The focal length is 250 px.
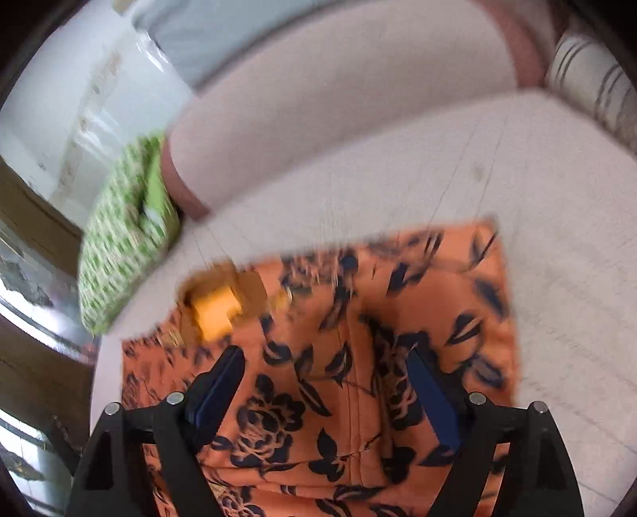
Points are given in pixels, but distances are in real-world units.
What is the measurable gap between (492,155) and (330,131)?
0.236m

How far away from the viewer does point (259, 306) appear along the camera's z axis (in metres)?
0.211

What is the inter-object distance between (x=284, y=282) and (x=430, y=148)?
212 mm

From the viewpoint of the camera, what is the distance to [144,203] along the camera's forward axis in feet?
1.390

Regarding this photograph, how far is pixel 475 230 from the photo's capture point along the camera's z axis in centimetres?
13.0

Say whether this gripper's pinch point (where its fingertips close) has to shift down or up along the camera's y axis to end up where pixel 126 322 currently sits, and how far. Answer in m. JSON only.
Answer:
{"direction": "down", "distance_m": 0.069}

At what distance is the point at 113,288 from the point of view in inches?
17.16

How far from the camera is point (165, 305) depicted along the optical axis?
35.2 cm

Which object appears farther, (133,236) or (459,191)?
(133,236)

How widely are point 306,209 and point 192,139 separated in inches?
12.10

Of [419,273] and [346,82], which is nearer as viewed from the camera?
[419,273]

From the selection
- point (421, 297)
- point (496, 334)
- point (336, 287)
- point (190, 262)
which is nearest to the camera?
point (496, 334)

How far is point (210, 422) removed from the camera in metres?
0.070

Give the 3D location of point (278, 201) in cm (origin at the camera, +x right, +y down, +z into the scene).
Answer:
(-5.9, -10.5, 32.1)

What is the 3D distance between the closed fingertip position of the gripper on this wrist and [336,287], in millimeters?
53

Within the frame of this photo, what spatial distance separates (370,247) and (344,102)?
0.259 m

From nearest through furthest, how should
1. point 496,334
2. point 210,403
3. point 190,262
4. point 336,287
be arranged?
point 210,403
point 496,334
point 336,287
point 190,262

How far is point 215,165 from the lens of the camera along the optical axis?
384 mm

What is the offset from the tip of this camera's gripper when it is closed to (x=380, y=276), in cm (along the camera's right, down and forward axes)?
(3.7, -3.7, 2.8)

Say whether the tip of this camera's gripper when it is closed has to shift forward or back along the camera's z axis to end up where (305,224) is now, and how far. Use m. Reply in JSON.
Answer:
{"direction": "forward", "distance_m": 0.132}

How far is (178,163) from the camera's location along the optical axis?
0.395 m

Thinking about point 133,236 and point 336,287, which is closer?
point 336,287

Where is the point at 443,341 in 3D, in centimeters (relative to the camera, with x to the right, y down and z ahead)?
(6.2, 3.2, 11.2)

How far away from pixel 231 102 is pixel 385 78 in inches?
9.92

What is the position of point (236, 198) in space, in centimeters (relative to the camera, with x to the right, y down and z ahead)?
(-16.1, -15.1, 42.7)

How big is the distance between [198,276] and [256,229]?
9.9cm

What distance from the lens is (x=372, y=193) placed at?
23.2 centimetres
